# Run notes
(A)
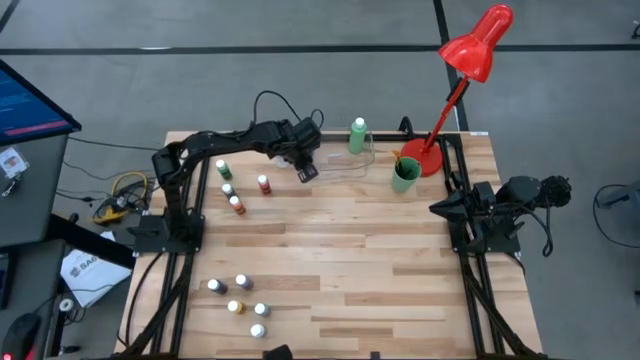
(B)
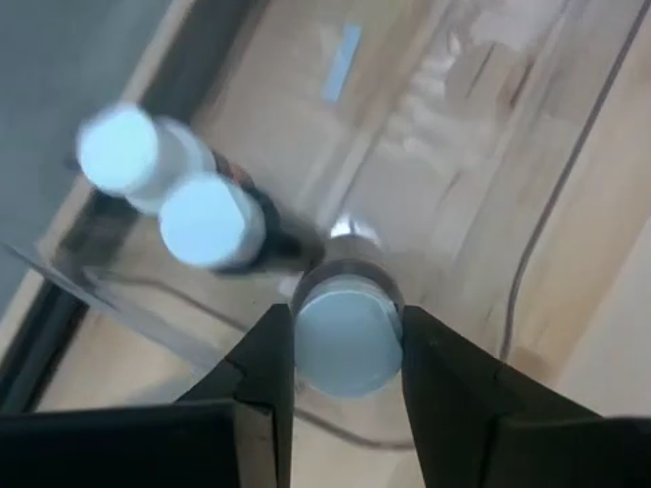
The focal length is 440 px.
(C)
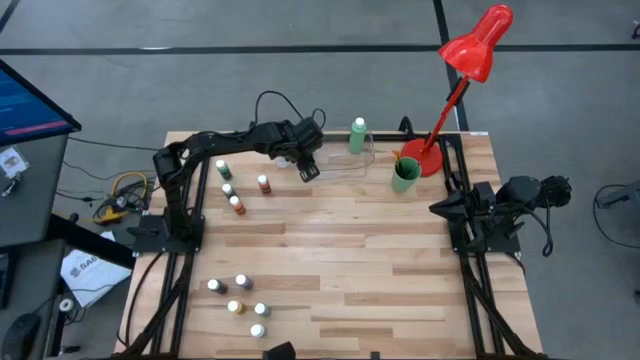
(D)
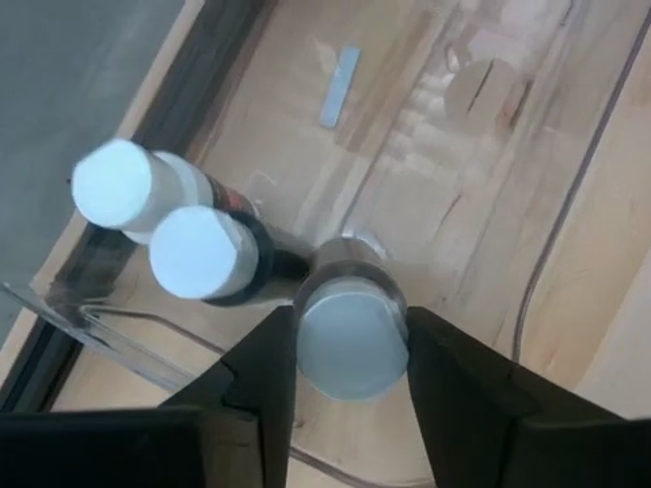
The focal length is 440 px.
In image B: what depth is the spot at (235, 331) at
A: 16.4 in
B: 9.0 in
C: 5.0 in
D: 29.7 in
B
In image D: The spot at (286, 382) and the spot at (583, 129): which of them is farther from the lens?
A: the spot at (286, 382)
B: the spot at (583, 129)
B
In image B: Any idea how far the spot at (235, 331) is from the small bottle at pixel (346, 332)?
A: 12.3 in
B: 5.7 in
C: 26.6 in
B
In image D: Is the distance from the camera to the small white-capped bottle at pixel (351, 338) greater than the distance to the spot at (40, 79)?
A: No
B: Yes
A
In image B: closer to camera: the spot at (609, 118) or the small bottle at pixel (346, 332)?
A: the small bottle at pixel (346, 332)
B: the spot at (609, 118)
A
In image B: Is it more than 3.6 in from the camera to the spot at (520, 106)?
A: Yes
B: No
A
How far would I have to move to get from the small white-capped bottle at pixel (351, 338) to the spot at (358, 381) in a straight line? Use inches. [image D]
0.4 in
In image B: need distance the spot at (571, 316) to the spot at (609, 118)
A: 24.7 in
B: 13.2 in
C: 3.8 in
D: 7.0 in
C
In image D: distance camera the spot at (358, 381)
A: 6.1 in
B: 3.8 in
B
